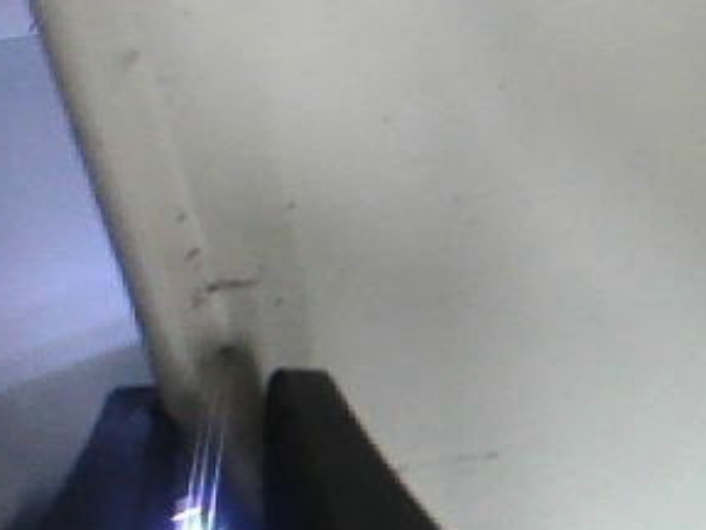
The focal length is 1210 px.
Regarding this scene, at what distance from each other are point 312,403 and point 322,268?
0.030 metres

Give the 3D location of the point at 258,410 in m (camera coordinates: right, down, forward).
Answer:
(-0.008, 0.013, 0.107)

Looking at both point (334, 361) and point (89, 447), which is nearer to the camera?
point (89, 447)

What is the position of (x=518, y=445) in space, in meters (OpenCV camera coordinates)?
(0.020, 0.021, 0.152)

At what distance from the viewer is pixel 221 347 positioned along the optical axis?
13.0 centimetres

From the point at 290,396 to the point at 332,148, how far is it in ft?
0.114

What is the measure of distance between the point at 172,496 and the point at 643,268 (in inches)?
3.17

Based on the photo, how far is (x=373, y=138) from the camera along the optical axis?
13.6 centimetres

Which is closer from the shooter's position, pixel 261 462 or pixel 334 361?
pixel 261 462

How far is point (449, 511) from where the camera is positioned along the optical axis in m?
0.150

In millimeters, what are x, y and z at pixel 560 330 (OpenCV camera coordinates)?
(25, 8, 151)

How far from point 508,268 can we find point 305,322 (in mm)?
26

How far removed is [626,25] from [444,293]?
0.125 ft

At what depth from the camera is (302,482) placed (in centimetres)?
9.6

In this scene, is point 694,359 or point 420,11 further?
point 694,359

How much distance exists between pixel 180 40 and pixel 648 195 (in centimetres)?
6.3

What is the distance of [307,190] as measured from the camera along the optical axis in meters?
0.134

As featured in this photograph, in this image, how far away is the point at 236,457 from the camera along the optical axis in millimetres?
117

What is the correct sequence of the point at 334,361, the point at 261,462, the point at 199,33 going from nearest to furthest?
the point at 261,462, the point at 199,33, the point at 334,361

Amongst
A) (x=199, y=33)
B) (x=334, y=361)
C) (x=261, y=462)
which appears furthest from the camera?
(x=334, y=361)

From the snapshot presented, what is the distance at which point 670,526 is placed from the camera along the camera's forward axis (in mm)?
162

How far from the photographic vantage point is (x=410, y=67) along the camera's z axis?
136 millimetres

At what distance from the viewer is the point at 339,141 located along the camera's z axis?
5.29 inches
